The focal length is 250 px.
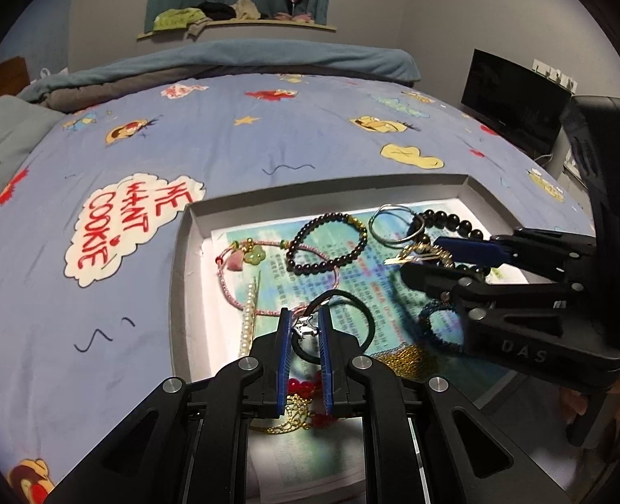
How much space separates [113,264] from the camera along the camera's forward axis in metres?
0.152

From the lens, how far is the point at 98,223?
0.178 meters

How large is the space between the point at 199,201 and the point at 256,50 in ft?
3.045

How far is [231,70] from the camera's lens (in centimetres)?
71.8

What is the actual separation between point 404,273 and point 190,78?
3.151 feet

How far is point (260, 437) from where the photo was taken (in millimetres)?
96

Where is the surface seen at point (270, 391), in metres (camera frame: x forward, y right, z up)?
(0.067, -0.012, -0.043)

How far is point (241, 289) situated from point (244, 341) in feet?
0.125

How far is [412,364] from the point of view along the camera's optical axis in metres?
0.130

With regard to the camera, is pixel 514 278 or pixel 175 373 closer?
pixel 175 373

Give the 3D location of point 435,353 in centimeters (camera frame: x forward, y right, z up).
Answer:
(13.6, 8.0, -6.4)

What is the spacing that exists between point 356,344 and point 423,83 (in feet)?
7.329

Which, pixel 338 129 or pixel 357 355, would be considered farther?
pixel 338 129

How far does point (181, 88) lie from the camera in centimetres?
54.8

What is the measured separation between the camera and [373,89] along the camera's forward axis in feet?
2.241

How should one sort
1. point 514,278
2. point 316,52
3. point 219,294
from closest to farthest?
point 219,294 → point 514,278 → point 316,52

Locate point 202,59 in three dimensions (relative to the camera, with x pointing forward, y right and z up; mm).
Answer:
(640, -386, 698)

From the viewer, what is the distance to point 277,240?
0.612 ft

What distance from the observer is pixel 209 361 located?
0.122 metres

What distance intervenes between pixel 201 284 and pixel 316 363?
0.295ft

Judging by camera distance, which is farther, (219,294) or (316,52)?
(316,52)

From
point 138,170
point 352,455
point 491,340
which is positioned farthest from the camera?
point 138,170

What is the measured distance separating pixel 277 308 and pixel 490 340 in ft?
0.387
